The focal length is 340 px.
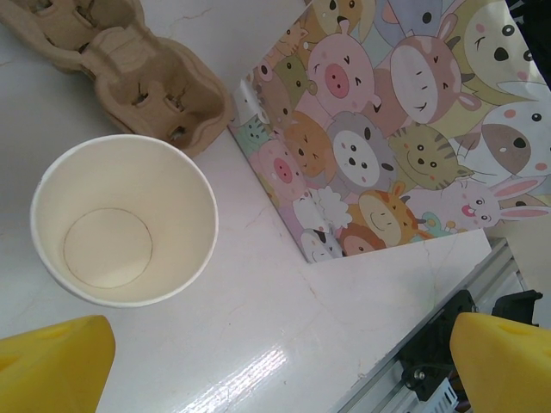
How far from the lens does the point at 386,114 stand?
0.226 metres

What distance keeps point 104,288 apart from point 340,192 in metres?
0.202

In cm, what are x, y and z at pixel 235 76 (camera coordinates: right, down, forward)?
(-4.9, -15.8, 41.1)

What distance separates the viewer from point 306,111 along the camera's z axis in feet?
0.919

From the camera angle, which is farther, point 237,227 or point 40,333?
point 237,227

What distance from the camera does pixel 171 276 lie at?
200 mm

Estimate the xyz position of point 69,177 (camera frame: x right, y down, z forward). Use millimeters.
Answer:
(-107, -15, 175)

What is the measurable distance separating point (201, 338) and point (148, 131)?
18.9cm

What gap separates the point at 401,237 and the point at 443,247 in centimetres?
33.1

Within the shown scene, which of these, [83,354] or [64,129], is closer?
[83,354]

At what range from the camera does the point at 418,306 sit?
47.9 centimetres

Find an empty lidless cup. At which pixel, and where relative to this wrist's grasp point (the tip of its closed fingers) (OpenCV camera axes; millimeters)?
(124,220), offset (-120, -24, 169)

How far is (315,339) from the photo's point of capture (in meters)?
0.374

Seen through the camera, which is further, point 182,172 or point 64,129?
point 64,129

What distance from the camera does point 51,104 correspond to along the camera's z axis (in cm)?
29.1

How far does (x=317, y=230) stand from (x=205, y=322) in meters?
0.140

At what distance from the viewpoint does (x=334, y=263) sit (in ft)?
1.368

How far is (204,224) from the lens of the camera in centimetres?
19.8
